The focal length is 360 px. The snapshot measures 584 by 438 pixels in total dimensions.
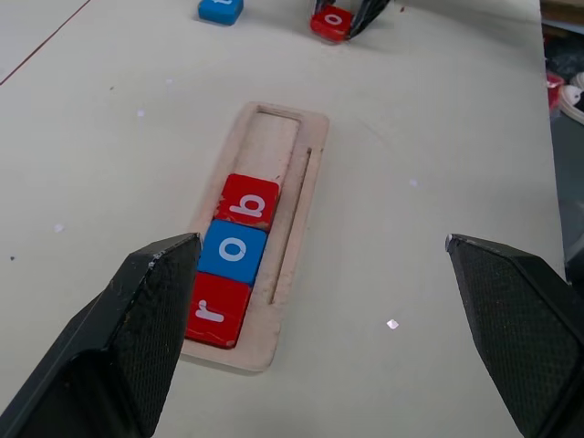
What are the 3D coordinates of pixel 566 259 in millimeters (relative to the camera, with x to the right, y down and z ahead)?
(169, 24, 219)

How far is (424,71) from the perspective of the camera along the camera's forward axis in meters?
0.291

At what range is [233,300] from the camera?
0.576 ft

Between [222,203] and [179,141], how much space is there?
0.198 feet

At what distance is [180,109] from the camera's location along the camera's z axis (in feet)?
0.803

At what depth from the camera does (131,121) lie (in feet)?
0.773

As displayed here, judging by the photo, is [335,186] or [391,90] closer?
[335,186]

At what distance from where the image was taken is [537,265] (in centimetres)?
7.4

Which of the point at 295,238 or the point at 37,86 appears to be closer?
the point at 295,238

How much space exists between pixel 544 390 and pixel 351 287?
0.425 feet

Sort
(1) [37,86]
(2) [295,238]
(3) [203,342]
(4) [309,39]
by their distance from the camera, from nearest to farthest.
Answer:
(3) [203,342] < (2) [295,238] < (1) [37,86] < (4) [309,39]

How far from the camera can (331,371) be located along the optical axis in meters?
0.172

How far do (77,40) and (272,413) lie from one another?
293 mm

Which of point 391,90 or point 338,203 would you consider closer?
point 338,203

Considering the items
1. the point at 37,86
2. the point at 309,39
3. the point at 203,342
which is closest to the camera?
the point at 203,342

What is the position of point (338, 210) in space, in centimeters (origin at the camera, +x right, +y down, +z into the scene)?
(2.8, -0.6, 21.8)

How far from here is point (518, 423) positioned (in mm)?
72

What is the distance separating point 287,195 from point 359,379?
10.6 centimetres

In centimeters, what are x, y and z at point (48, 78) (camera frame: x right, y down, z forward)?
(-17.0, -9.9, 24.8)

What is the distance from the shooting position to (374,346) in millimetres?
179

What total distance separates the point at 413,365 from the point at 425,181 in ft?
0.384

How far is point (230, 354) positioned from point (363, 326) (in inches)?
2.67

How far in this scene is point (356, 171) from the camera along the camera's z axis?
0.766 feet
